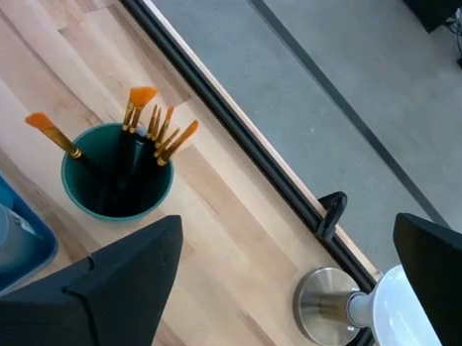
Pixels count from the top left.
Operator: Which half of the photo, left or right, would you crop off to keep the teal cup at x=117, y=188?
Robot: right
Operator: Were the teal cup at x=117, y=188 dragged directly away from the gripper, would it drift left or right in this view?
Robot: left
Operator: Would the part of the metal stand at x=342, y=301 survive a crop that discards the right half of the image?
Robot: no
